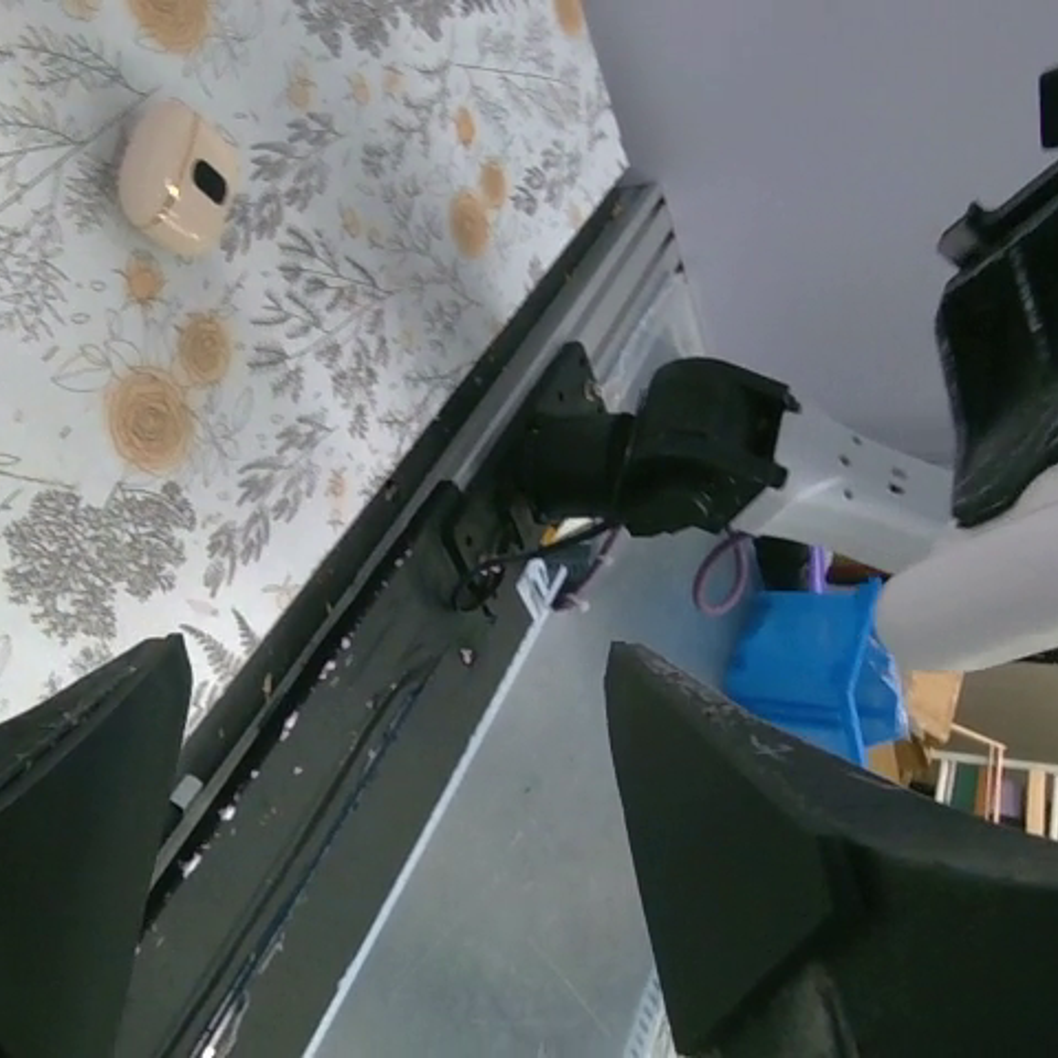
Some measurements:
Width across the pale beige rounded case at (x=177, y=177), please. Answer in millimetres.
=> 43
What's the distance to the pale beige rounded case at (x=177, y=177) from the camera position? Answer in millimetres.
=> 353
